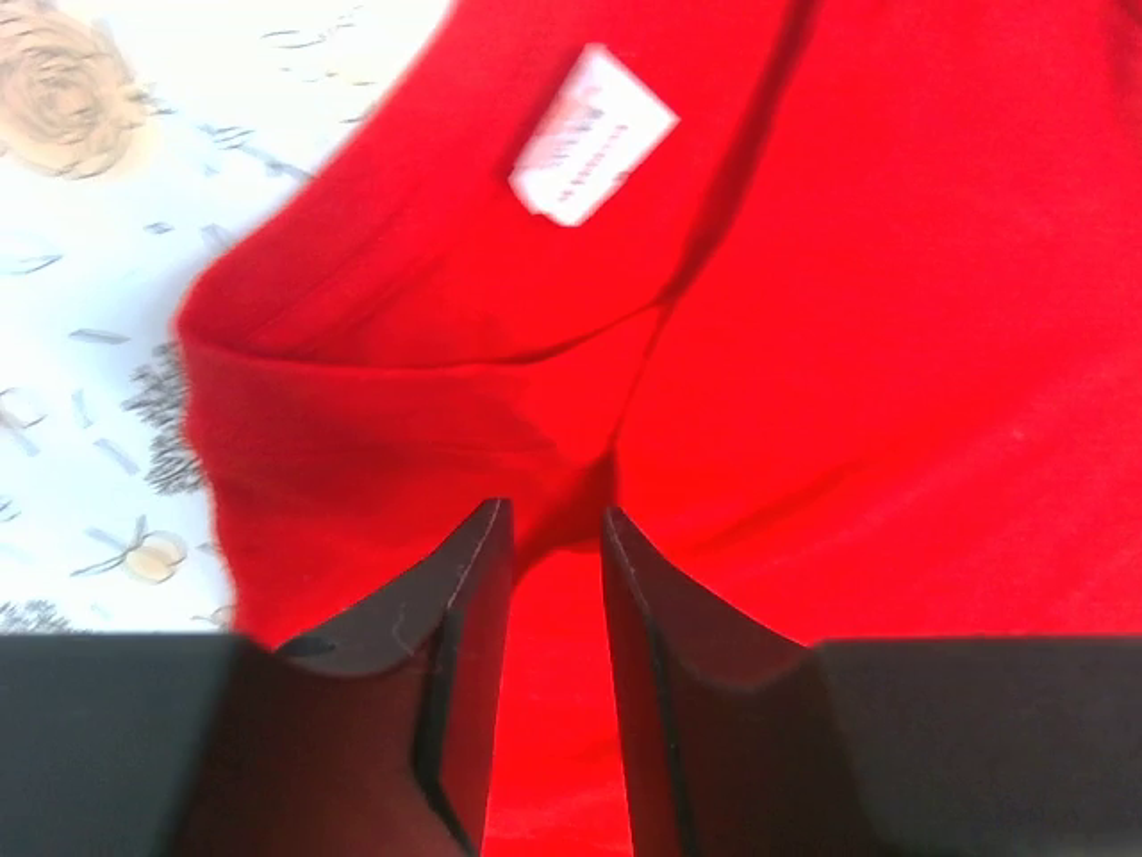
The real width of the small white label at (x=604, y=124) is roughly 1.9 cm.
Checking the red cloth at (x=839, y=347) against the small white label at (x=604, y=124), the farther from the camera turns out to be the red cloth.
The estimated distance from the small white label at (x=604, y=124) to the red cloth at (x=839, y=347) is 8.2 cm.
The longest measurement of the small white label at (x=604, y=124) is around 2.7 cm.
